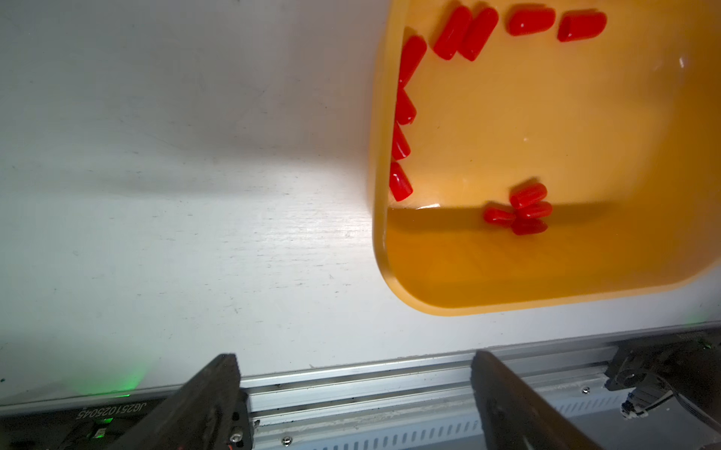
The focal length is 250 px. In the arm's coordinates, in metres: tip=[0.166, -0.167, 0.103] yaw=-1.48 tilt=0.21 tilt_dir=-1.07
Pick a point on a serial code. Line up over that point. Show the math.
Serial code: pixel (111, 411)
Spot straight below the gripper: (332, 245)
Offset right in the image ≈ -0.174 m
Offset up in the image ≈ -0.116 m
Image right, in the arm's axes = (cos(yaw), sin(yaw)) = (cos(-1.48), sin(-1.48)) = (0.091, -0.996)
Image up, in the arm's axes = (-sin(yaw), cos(yaw)) = (0.996, 0.091)
Move = offset right · image right + offset up · image up = -0.174 · (0.091, -0.996) + (-0.116) · (0.996, 0.091) = (-0.131, 0.163) m
Target = tip + move = (0.166, -0.167) + (-0.131, 0.163) = (0.035, -0.004) m
Distance to move = √((-0.131)² + 0.163²) = 0.209 m
Lined up before the move (within 0.02 m)? 0.209 ≥ 0.02, so no
